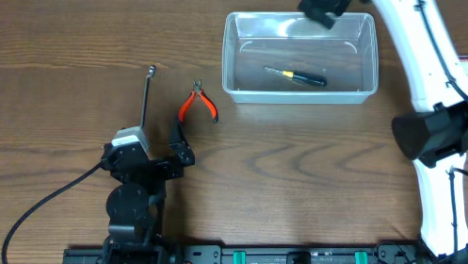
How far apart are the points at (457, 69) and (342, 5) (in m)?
0.240
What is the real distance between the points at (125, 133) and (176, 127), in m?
0.106
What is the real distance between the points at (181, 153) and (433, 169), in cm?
39.0
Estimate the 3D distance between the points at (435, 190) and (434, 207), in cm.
3.6
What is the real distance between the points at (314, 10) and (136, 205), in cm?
40.0
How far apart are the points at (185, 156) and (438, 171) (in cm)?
39.4
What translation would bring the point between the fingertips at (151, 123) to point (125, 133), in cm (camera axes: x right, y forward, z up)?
-4.5, -0.2, -1.8
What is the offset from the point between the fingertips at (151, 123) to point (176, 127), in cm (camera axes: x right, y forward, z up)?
5.4, -3.9, -0.5
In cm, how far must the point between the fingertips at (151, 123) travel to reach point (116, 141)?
6.7
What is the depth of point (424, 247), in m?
0.705
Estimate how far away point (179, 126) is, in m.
0.756
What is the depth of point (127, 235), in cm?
57.5
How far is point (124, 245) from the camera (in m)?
0.621
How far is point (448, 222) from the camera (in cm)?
63.4
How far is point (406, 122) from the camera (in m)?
0.550
